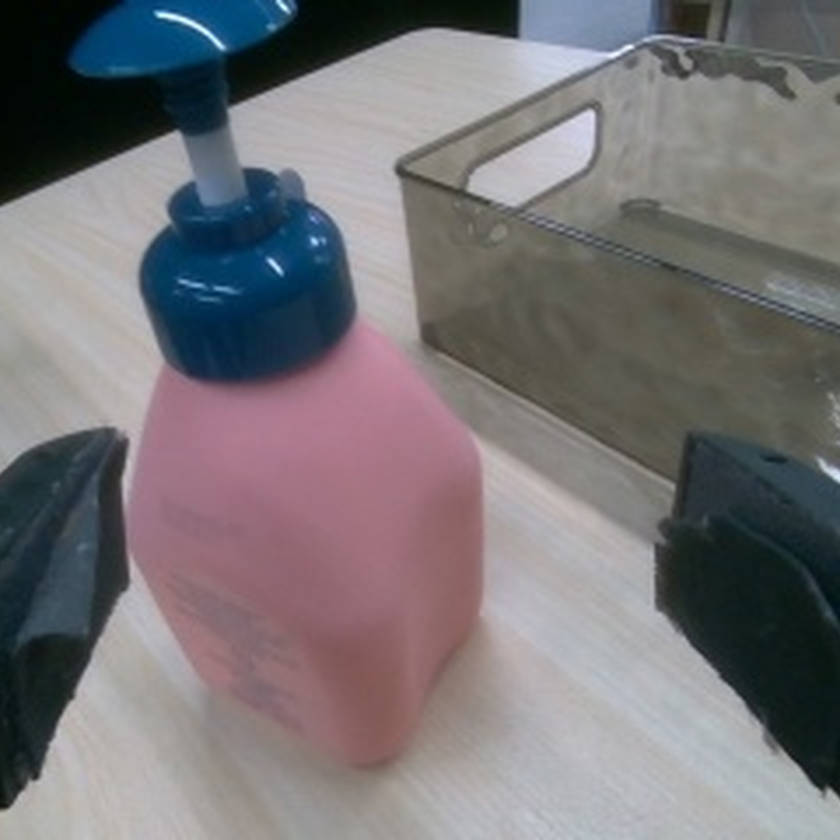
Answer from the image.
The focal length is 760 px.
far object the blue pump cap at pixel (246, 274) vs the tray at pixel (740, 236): the tray
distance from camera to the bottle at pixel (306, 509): 14.1 centimeters
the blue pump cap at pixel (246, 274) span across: 3.5 centimeters
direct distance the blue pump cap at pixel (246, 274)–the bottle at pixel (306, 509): 4.4 centimeters
